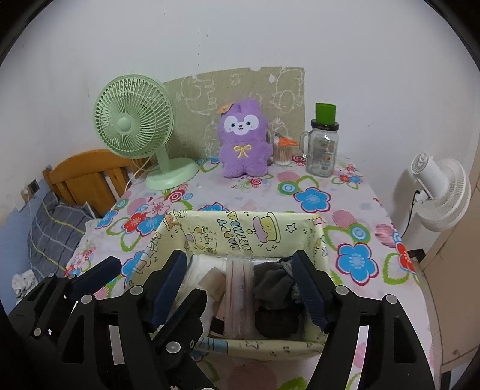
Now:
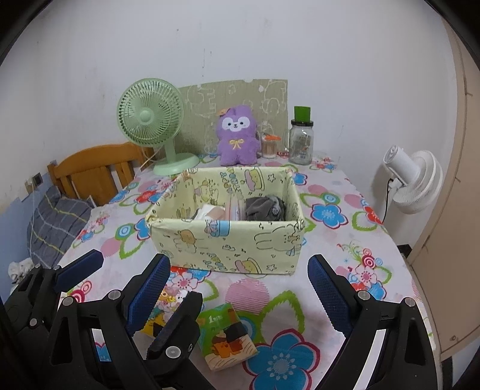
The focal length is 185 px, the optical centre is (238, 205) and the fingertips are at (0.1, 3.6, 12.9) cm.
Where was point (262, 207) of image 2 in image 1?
[277, 291]
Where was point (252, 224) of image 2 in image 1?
[260, 352]
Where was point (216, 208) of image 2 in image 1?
[214, 271]
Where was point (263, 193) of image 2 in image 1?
[278, 246]
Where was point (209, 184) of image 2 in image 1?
[203, 231]
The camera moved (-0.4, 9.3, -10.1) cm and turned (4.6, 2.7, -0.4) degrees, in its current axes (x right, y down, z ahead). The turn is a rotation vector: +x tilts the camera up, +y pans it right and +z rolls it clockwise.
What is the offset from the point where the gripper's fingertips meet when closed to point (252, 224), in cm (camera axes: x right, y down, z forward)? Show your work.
Same point in image 1: (260, 352)
Lens distortion: too large to triangulate
Depth ≈ 19.3 cm
Right of the camera = (x - centre x) × depth / focal length = (252 - 238) × 19.3 / 185 = 1.5 cm
Down from the camera = (y - centre y) × depth / focal length = (224 - 205) × 19.3 / 185 = 2.0 cm
Offset = (right, down, depth) - fingertips = (1.5, 2.0, 19.3) - (0.1, 3.6, 12.9) = (1.4, -1.6, 6.4) cm
Is that point where the fingertips would close? no
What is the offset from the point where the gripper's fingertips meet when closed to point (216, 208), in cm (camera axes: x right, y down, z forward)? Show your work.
Same point in image 1: (214, 271)
Lens distortion: small
With the camera's turn undone = (214, 271) rotated by (-4.6, -2.7, 0.4) degrees = (204, 289)
Shift in y = 289 - 208 = 81 px
Pixels from centre = 289 - 205 = 84 px
Depth = (focal length × move down - pixels from centre × move ahead) / shift = (185 × 9.3 - 84 × (-10.1)) / 81 = (1720.5 - (-848.4)) / 81 = 2568.9 / 81 = 31.7 cm
Right of the camera = (x - centre x) × depth / focal length = (216 - 238) × 31.7 / 185 = -3.8 cm
Down from the camera = (y - centre y) × depth / focal length = (208 - 205) × 31.7 / 185 = 0.5 cm
Offset = (right, down, depth) - fingertips = (-3.8, 0.5, 31.7) - (0.1, 3.6, 12.9) = (-3.9, -3.1, 18.8) cm
Is that point where the fingertips would close? no
